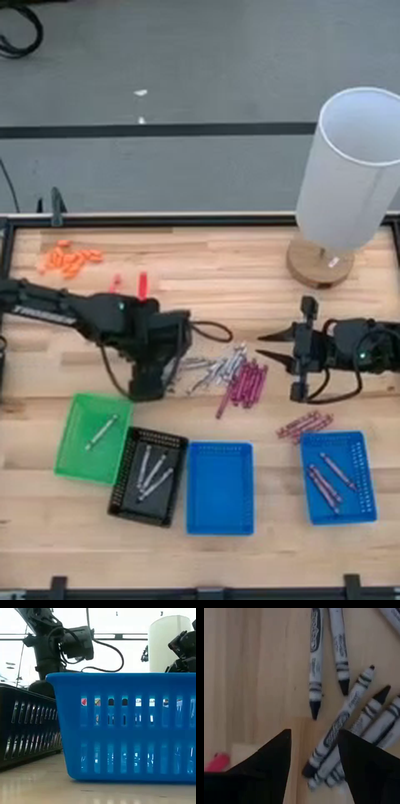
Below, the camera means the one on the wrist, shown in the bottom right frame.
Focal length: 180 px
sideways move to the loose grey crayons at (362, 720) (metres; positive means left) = -0.031
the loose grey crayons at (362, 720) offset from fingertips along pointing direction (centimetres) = 1.2
